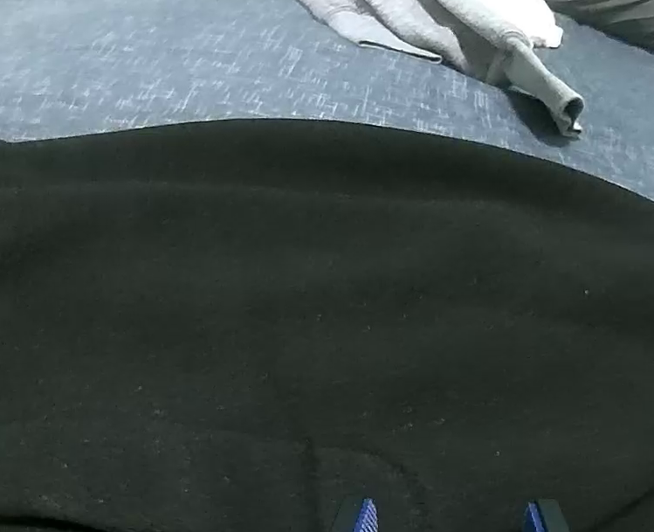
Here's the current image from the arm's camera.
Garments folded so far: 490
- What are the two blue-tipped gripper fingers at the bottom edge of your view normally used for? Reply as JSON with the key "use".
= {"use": "gripping and holding objects"}
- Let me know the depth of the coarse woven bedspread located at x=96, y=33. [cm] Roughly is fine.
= 36
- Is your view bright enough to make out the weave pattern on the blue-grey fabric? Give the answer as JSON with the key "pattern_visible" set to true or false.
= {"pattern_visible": true}
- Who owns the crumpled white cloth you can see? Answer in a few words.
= Can't tell from the photo
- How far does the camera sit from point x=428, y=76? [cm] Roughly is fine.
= 38
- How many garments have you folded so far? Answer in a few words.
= 490 garments
